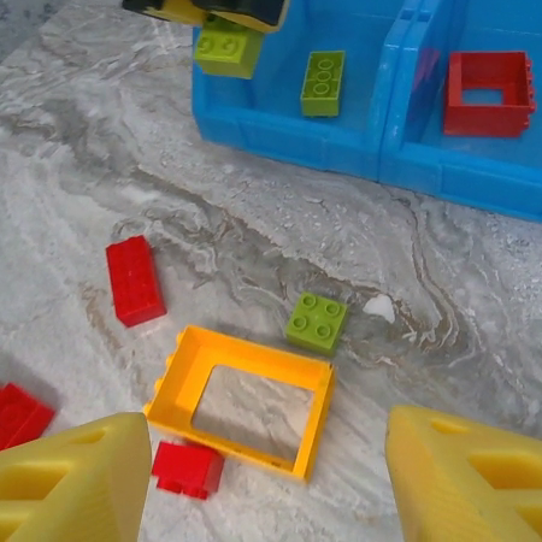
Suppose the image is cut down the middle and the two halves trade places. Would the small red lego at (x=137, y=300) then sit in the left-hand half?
no

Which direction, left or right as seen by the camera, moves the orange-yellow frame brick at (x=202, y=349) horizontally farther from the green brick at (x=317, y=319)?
left

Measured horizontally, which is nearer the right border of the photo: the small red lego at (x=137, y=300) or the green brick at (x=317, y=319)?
the green brick

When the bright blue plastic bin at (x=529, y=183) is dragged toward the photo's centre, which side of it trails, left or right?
right

